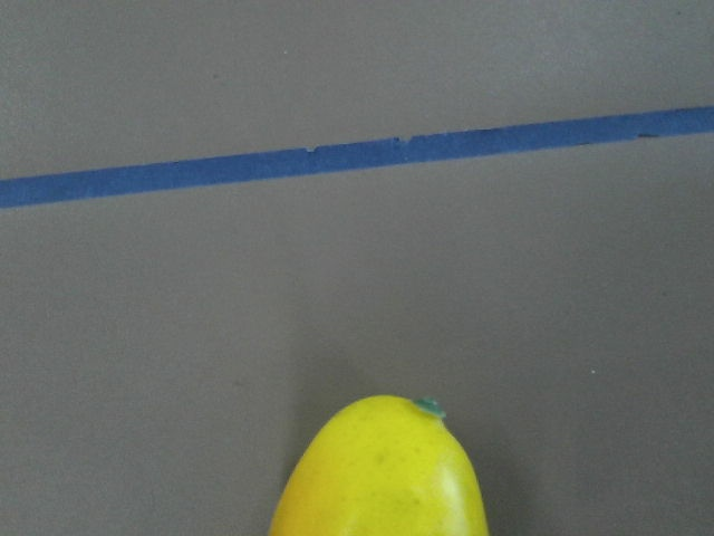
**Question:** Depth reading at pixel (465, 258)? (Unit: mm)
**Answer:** Around 177 mm.

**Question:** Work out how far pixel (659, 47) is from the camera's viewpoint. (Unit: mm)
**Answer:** Around 190 mm.

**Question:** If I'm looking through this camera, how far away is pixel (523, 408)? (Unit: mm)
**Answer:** Around 171 mm.

